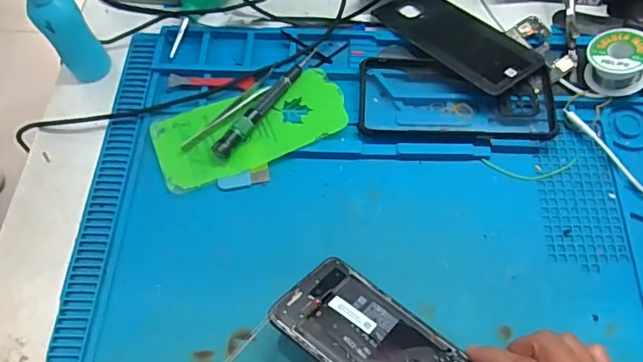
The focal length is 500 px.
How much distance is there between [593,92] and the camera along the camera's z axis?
428 millimetres

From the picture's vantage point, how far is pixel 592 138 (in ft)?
1.358

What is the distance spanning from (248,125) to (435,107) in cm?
16.3

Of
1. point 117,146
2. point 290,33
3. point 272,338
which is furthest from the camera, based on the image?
point 290,33

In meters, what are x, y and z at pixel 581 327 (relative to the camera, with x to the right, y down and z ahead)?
(0.194, 0.109, 0.345)

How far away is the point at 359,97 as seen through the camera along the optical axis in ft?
1.430

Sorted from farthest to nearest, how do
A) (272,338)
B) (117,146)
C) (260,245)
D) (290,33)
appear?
(290,33) > (117,146) > (260,245) > (272,338)

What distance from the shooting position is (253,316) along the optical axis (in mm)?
369

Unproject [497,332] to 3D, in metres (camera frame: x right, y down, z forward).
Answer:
(0.129, 0.111, 0.346)

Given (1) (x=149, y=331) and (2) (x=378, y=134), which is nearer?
(1) (x=149, y=331)

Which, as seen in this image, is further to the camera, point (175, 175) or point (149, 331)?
point (175, 175)

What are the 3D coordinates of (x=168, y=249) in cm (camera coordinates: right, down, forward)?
(-11.6, 5.3, 39.6)

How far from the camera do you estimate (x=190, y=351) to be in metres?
0.357

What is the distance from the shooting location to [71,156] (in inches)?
17.38

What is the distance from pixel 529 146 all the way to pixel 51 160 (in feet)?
1.319

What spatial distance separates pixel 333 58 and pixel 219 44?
0.347ft

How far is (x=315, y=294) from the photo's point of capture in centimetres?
34.7

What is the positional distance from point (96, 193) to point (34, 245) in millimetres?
57

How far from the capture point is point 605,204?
0.387 m

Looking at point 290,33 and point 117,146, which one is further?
point 290,33

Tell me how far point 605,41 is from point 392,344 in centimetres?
32.6

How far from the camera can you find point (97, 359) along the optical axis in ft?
1.176

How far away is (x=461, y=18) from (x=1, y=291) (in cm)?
45.6
